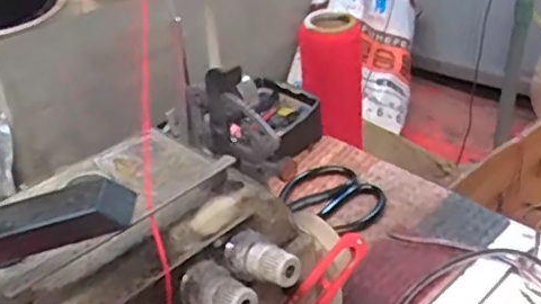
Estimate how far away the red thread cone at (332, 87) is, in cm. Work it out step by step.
Endpoints: (328, 10), (329, 136)
Actual span ≈ 19.2 cm
Apparent span = √((329 - 328)² + (136 - 10)²) = 126 px
Focal length ≈ 650 px
Distance from the camera = focal length · actual span / apparent span = 650 · 19.2 / 126 = 99.0 cm
